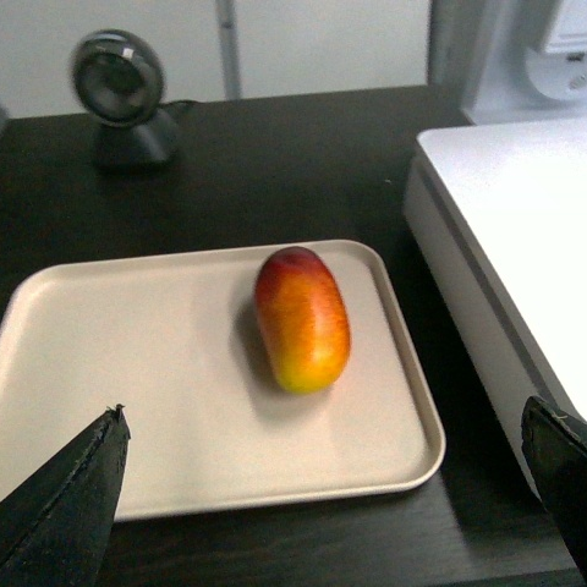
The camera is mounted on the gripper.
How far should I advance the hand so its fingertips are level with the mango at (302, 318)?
18.9 cm.
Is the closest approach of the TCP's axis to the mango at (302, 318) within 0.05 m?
No.
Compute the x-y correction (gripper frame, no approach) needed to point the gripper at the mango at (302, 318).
0.7 cm to the right, 9.6 cm down.
